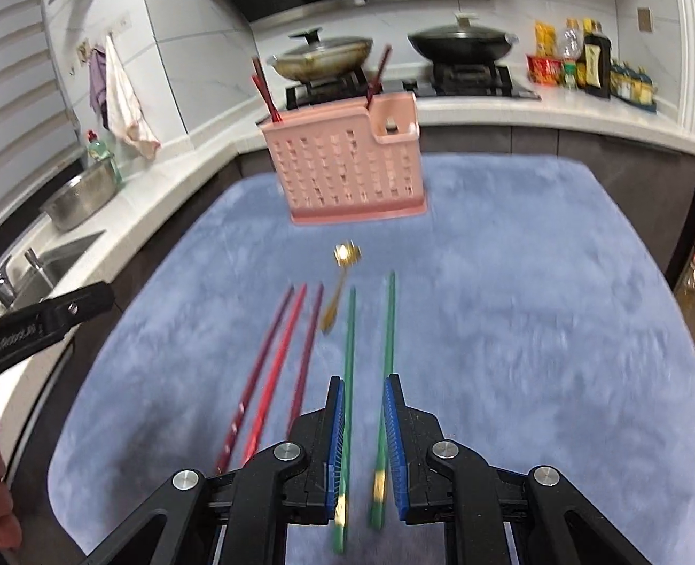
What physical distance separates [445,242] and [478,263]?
51mm

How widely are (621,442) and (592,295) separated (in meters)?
0.15

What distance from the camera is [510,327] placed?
259 mm

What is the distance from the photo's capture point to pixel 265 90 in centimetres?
38.2

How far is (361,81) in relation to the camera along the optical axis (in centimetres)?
98.5

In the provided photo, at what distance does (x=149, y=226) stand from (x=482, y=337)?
56.8cm

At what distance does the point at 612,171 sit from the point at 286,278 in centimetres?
82.6

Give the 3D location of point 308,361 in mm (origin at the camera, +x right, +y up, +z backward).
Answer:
(-34, -68, -280)

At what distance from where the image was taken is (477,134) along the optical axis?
26.03 inches

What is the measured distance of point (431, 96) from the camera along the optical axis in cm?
71.2

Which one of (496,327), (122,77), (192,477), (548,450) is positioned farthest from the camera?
(122,77)

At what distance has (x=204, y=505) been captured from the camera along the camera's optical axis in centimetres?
5.9

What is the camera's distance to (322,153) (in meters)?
0.38

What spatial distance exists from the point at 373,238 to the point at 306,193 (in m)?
0.11

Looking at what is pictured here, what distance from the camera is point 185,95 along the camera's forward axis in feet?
2.47

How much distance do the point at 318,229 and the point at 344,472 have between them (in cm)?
31.3

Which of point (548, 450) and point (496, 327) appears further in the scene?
point (496, 327)

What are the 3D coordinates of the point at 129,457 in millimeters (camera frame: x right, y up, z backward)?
(-216, -163, -236)

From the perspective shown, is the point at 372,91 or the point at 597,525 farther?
the point at 372,91

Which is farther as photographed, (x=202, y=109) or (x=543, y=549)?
(x=202, y=109)

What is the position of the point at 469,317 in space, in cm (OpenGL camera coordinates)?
(10.8, -3.0, -27.7)

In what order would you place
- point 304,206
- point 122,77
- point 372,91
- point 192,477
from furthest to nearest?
point 122,77 > point 304,206 > point 372,91 > point 192,477

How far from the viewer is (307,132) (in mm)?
359
